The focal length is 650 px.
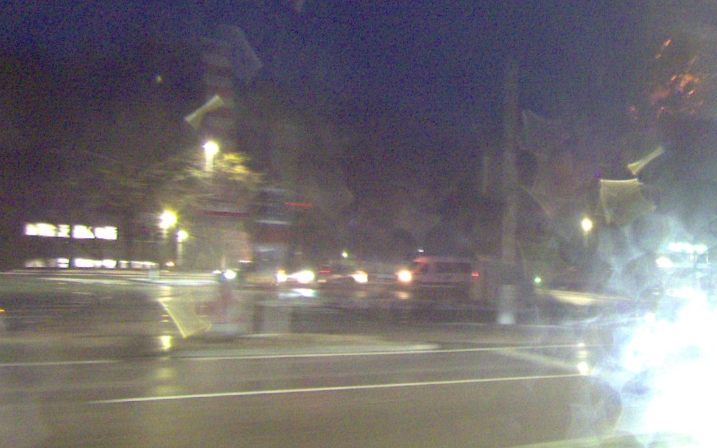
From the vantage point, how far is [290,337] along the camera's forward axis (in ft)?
40.2

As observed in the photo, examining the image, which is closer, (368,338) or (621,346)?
(621,346)

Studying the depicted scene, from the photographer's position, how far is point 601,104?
5024 millimetres

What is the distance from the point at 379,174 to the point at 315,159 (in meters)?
7.56

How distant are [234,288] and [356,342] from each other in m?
2.52

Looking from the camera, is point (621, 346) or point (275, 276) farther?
point (275, 276)

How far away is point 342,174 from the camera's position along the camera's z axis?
55.4m

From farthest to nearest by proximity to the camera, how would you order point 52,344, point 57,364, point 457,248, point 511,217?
point 457,248 → point 511,217 → point 52,344 → point 57,364

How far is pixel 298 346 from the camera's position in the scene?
1198 cm

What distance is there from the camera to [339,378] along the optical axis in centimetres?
875

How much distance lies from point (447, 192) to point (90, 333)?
48527mm

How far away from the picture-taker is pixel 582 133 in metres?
5.11

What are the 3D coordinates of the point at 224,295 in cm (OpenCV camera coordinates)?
(-246, 131, 1279)

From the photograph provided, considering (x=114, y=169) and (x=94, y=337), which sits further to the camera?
(x=114, y=169)

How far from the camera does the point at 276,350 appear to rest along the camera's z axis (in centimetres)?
1171

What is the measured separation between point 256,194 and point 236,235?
845mm

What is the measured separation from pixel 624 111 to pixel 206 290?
9405 mm

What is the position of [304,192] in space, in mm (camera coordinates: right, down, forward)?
(-968, -568, 12791)

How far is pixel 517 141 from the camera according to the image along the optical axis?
63.7 feet

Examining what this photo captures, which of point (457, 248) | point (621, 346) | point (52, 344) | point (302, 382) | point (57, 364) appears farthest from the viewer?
point (457, 248)

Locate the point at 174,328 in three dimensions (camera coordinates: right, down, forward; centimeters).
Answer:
(-329, 186, 1255)

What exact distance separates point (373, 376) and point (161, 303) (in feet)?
18.1

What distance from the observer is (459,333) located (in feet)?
48.1
